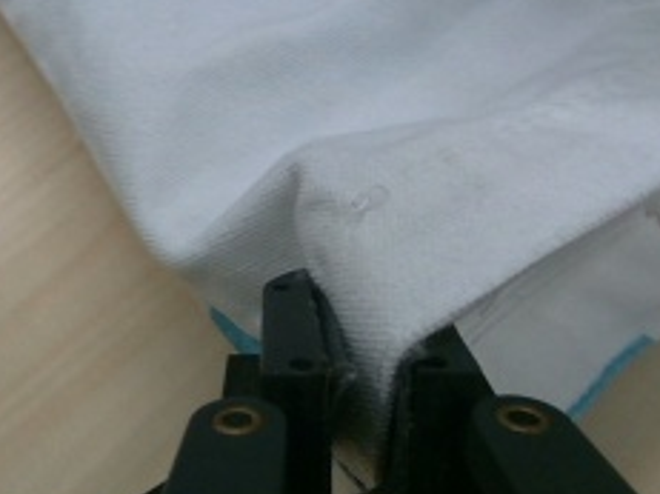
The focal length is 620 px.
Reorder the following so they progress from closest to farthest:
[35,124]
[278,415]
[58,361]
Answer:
[278,415] < [58,361] < [35,124]

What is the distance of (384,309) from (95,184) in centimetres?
14.5

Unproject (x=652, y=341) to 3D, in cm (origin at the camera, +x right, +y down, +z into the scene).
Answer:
(7.1, 2.1, 14.0)

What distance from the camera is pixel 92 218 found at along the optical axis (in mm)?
193

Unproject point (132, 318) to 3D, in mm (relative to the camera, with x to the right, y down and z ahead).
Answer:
(-55, 20, 170)

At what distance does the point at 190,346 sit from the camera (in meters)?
0.163

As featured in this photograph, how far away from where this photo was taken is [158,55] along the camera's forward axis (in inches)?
7.03

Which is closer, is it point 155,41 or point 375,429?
point 375,429

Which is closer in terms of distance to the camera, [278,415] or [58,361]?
[278,415]

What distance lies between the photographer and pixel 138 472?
0.144m

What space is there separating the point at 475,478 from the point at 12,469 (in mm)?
126

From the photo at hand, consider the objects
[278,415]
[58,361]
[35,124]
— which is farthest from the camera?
[35,124]

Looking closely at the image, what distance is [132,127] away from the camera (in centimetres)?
16.6

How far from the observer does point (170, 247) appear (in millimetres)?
140

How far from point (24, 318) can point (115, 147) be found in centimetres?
5.7

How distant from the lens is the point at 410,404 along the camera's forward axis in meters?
0.077

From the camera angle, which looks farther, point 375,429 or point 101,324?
point 101,324

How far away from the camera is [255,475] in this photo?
0.196 feet

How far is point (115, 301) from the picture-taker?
174 mm

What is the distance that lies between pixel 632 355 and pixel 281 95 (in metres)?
0.109

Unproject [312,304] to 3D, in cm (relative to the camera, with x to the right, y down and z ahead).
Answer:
(-0.3, 0.9, 9.5)

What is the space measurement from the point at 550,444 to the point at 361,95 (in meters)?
0.127
